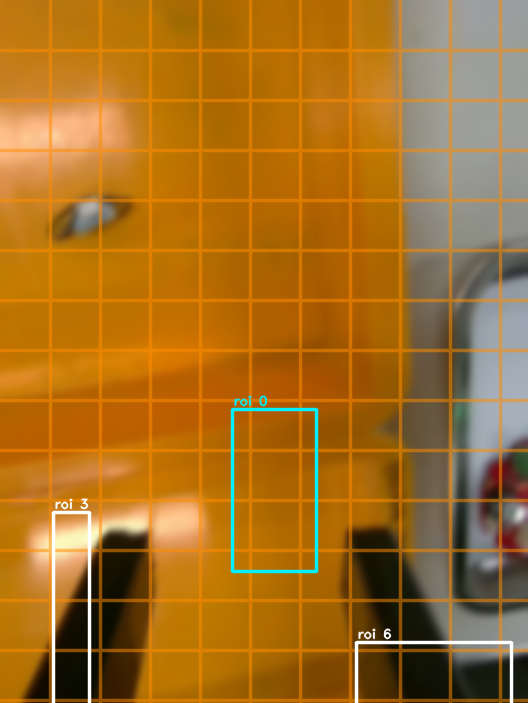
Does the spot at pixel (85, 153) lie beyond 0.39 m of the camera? no
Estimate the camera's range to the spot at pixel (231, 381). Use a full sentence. From the viewpoint of this photo, the spot at pixel (231, 381) is 0.229 m away.
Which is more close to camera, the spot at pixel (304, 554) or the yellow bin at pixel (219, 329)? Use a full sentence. Comparing how far the spot at pixel (304, 554) and the yellow bin at pixel (219, 329) are from the camera, the nearer is the yellow bin at pixel (219, 329).
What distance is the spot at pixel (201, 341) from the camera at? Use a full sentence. Measured from the camera, the spot at pixel (201, 341) is 0.243 m away.
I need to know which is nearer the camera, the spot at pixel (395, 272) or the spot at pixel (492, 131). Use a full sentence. Of the spot at pixel (395, 272) and the spot at pixel (492, 131), the camera is closer to the spot at pixel (395, 272).
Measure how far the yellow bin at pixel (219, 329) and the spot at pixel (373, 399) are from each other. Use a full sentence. The yellow bin at pixel (219, 329) and the spot at pixel (373, 399) are 0.094 m apart.
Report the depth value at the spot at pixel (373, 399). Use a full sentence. From where the picture was taken, the spot at pixel (373, 399) is about 0.190 m away.
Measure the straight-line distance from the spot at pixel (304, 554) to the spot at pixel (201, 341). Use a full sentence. Measured point to point, the spot at pixel (304, 554) and the spot at pixel (201, 341) are 0.173 m apart.
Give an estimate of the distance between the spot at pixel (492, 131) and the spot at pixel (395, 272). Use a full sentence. The distance of the spot at pixel (492, 131) from the spot at pixel (395, 272) is about 0.117 m.
